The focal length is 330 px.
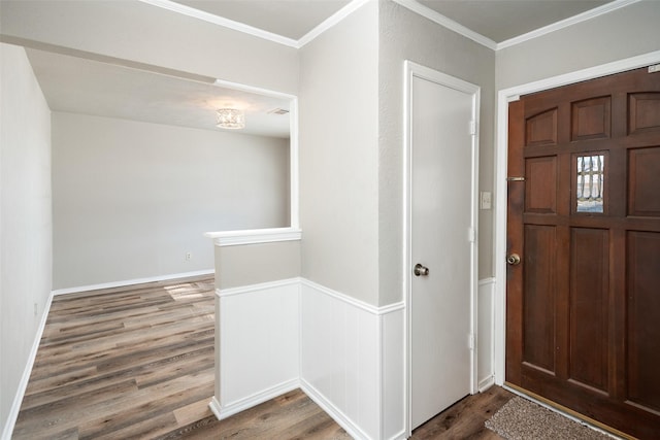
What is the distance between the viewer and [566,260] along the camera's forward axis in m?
2.04

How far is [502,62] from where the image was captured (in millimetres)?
2299

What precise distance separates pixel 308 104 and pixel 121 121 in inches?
161

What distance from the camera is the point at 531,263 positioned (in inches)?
87.4

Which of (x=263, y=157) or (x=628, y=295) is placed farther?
(x=263, y=157)

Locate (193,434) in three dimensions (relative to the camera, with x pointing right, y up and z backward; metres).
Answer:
(-0.78, -1.23, -1.91)

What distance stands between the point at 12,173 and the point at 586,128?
363cm

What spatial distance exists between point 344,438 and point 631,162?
2170mm

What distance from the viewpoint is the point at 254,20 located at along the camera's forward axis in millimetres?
1962

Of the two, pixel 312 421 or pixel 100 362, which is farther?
pixel 100 362

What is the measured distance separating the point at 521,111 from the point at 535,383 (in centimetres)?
180

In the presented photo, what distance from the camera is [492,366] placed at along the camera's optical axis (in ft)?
7.92

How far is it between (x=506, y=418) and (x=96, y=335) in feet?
11.8

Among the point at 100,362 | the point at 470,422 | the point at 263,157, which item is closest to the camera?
the point at 470,422

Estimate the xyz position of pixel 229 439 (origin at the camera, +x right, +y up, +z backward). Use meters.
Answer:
(-0.56, -1.23, -1.87)

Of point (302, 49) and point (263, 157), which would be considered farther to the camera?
point (263, 157)

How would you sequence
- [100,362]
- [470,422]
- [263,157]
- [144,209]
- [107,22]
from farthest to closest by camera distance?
[263,157] > [144,209] > [100,362] > [470,422] > [107,22]

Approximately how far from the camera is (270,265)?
2238mm

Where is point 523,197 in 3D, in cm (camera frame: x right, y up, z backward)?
(130, 15, -224)

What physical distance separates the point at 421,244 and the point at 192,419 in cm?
175

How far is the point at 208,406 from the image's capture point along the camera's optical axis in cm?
216

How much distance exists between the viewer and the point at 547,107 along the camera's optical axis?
2.10 meters

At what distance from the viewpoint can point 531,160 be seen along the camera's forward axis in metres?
2.20
